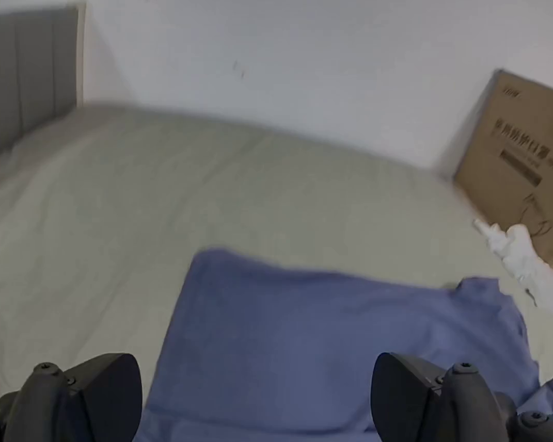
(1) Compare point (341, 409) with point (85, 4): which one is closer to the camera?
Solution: point (341, 409)
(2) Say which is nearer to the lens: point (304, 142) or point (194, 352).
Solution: point (194, 352)
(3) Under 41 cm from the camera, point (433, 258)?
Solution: no
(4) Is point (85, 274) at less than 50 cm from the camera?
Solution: yes
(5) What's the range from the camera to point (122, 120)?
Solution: 77.0 cm
